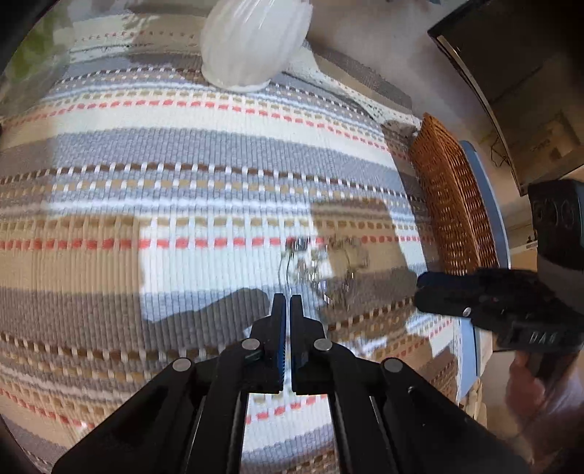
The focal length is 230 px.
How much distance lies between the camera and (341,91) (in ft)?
0.817

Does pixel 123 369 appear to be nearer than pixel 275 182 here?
Yes

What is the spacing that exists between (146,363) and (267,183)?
0.154 m

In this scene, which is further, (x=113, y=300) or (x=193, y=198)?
(x=193, y=198)

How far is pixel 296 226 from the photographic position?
17.2 centimetres

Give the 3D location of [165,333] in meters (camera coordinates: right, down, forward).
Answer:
(-0.075, 0.055, 0.112)

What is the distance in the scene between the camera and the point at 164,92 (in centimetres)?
14.5

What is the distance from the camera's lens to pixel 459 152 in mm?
320

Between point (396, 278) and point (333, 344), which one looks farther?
point (396, 278)

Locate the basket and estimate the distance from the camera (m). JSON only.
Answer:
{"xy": [449, 204], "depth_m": 0.229}

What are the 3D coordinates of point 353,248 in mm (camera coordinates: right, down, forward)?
(56, 5, 193)

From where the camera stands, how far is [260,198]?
0.538ft

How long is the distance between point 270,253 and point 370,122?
0.247 meters

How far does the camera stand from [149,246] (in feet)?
0.395

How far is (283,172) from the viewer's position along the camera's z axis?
0.588 feet

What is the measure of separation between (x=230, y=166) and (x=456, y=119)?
0.534 meters

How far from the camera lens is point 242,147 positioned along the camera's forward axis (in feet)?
0.552

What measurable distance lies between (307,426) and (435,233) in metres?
0.284
